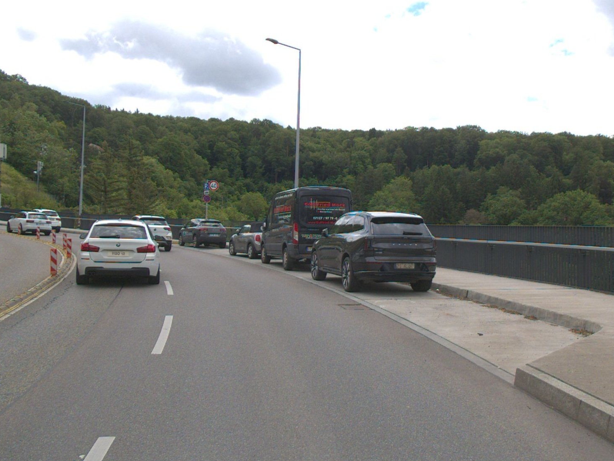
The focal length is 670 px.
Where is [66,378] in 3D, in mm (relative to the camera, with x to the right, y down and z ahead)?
(-2349, 1372, 6607)

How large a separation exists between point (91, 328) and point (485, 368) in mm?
5519

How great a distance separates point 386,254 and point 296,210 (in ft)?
21.7

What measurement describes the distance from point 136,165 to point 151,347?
61089 millimetres

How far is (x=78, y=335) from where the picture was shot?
9.01 meters

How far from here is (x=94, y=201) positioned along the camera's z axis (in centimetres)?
7392

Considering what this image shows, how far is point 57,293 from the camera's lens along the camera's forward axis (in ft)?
45.1

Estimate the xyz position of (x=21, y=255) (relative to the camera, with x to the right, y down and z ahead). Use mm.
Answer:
(-10855, 907, 25633)

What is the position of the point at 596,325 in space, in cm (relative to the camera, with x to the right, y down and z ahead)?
(415, 129, 965)

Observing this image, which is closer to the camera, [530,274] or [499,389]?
[499,389]

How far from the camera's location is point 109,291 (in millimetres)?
14210

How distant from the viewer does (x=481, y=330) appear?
32.3 ft

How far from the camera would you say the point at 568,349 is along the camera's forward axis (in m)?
7.41

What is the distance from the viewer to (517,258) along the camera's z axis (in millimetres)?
17446

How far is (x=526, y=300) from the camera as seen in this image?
480 inches

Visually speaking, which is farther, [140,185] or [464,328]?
[140,185]

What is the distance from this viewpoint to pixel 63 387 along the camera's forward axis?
245 inches

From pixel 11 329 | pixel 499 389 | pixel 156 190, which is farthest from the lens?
pixel 156 190

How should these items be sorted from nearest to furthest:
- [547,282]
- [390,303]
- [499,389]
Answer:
[499,389], [390,303], [547,282]

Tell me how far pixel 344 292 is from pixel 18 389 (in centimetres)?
931

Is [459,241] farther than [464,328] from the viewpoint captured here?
Yes

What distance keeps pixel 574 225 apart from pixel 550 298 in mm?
3322

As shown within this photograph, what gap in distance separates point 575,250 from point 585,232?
1.79 feet
